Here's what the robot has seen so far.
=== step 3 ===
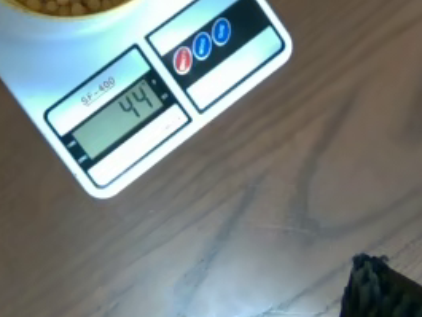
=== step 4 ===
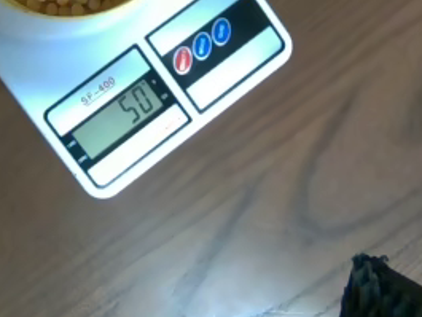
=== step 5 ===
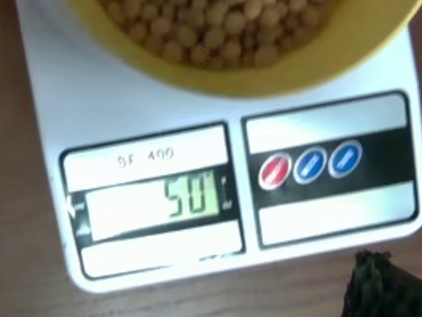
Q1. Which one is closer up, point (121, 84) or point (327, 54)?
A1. Point (327, 54).

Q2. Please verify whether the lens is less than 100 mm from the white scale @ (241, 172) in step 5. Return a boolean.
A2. False

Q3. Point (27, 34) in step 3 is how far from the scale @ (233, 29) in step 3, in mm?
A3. 121 mm.

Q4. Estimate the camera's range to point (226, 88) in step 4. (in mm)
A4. 308 mm.

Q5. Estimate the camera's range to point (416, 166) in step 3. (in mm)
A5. 351 mm.

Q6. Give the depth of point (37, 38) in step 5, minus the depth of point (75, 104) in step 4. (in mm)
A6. -93 mm.

